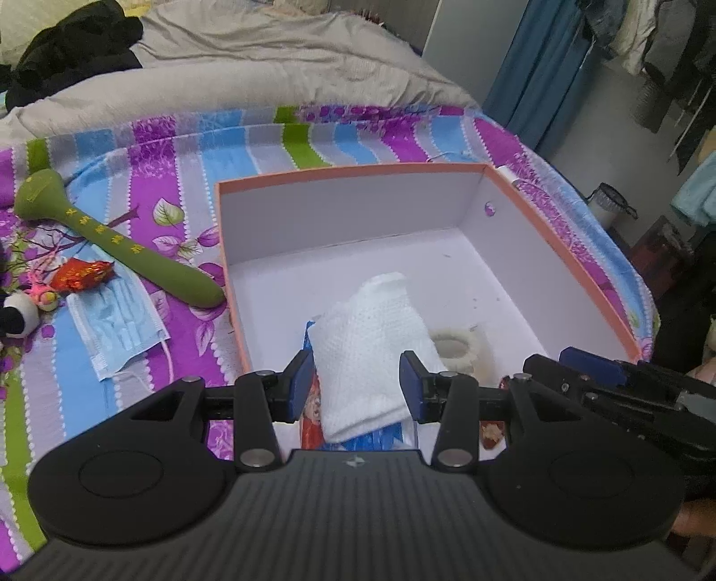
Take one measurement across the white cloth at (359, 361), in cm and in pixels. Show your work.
True size ≈ 9.9 cm
Edge pixels: (319, 379), (428, 331)
Size in pixels = √((428 − 319)² + (379 − 331)²) = 119 px
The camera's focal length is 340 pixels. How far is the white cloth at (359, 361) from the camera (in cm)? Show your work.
Distance = focal length × true size / size in pixels = 340 × 9.9 / 119 = 28.3 cm
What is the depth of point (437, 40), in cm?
146.9
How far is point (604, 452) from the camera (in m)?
0.05
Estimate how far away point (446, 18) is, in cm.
135.4
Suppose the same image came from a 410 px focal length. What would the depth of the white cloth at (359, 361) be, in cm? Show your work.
Distance = focal length × true size / size in pixels = 410 × 9.9 / 119 = 34.1 cm
